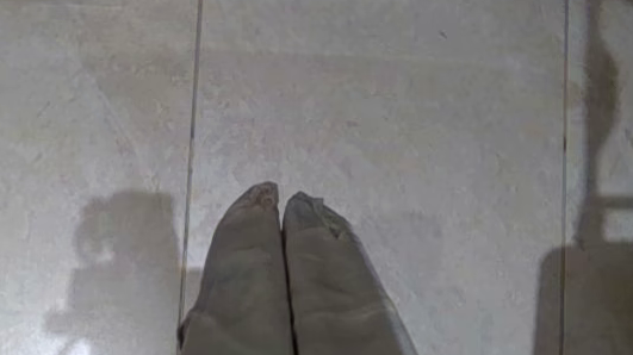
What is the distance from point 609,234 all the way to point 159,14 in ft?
1.449

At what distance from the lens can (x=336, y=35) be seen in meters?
0.722

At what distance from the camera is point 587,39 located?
0.751 meters

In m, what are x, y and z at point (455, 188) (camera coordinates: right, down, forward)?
(0.120, 0.011, 0.709)

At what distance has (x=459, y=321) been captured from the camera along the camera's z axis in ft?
2.250

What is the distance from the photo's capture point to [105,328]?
643 mm

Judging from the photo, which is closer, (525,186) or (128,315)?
(128,315)

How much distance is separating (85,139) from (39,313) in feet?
0.516

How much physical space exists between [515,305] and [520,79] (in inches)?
7.93

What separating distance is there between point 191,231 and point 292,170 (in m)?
0.104

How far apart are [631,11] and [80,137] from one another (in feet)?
1.658

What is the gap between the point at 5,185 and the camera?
65.4 cm

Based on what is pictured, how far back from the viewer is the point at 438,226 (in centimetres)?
70.0

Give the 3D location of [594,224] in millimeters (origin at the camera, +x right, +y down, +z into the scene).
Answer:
(240, 43, 718)

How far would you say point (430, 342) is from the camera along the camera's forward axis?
0.680 m

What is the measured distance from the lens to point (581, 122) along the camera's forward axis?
2.412 feet

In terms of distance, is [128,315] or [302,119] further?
[302,119]

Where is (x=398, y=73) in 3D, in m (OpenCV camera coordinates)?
(0.070, -0.091, 0.722)

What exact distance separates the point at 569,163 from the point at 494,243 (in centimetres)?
9.8

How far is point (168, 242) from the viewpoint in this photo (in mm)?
666
